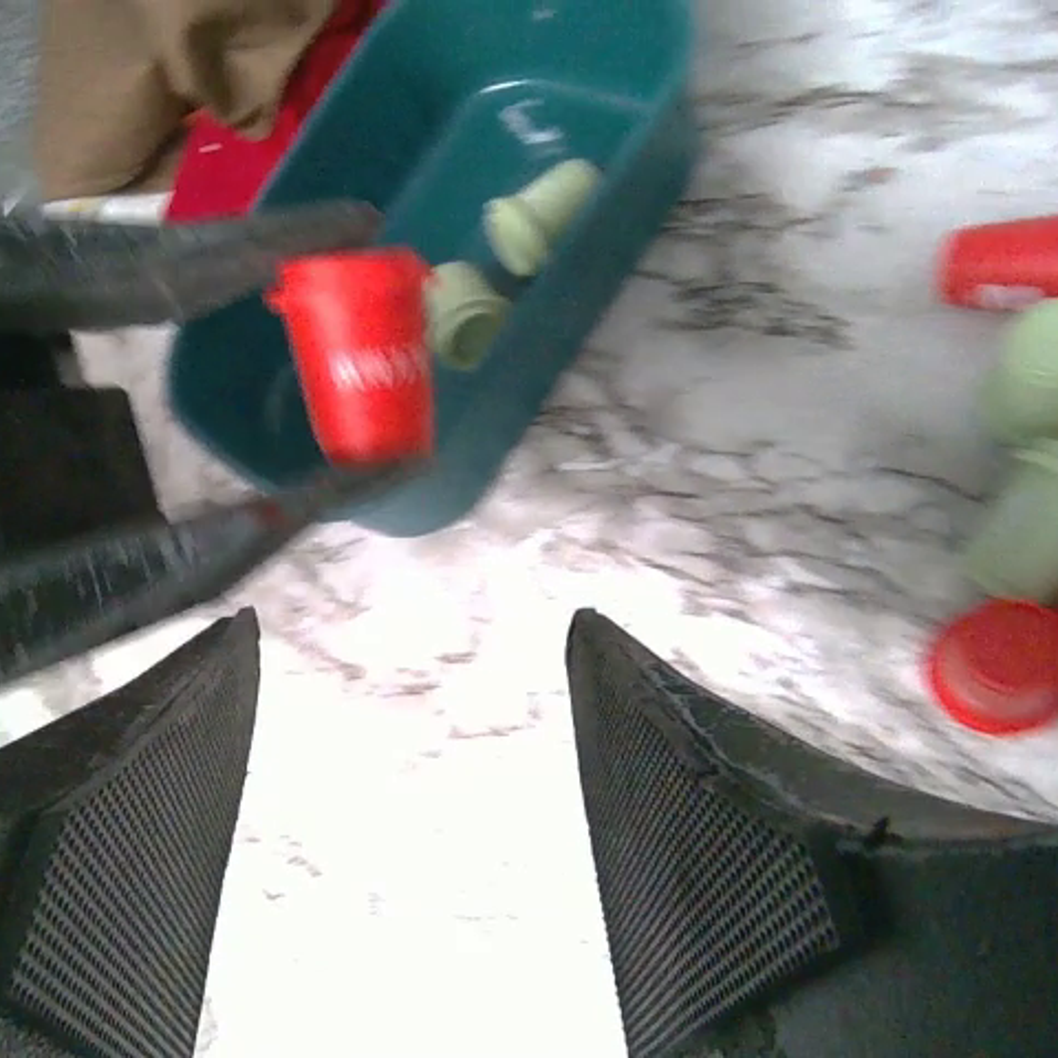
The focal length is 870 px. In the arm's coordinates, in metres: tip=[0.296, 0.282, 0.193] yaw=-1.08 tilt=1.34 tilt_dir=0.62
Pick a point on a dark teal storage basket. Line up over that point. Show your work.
Dark teal storage basket: pixel (461, 98)
Going straight down, the gripper lands at: (677, 779)
Gap right in the picture ≈ -0.056 m
Gap up in the picture ≈ 0.322 m
Picture right, in the arm's axes = (cos(yaw), sin(yaw)) = (cos(-1.08), sin(-1.08)) = (0.471, -0.882)
Picture up, in the arm's axes = (-sin(yaw), cos(yaw)) = (0.882, 0.471)
Move = gap right · picture right + gap up · picture up = -0.056 · (0.471, -0.882) + 0.322 · (0.882, 0.471) = (0.258, 0.201) m
Goal = tip + move = (0.296, 0.282) + (0.258, 0.201) = (0.554, 0.483) m
Distance to move = √(0.258² + 0.201²) = 0.327 m
Lined up before the move (within 0.02 m)? 0.327 ≥ 0.02, so no
